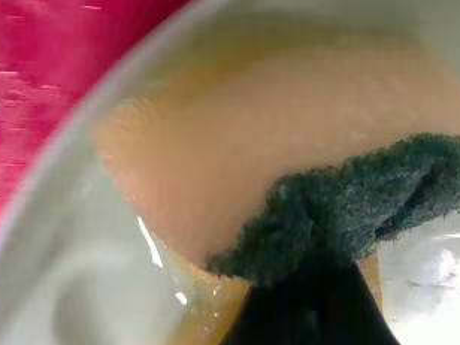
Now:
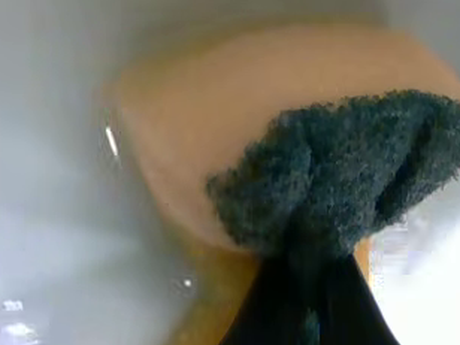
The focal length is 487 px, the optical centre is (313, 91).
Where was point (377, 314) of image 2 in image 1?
on the gripper
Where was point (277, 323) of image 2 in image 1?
on the gripper
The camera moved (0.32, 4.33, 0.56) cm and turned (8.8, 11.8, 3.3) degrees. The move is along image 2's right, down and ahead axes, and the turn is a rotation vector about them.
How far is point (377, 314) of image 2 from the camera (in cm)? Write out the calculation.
In image 1: it moves with the camera, so can't triangulate
Depth by eye ≈ 6.5 cm
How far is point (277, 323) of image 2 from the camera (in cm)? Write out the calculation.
In image 1: it moves with the camera, so can't triangulate
Depth by eye ≈ 6.2 cm
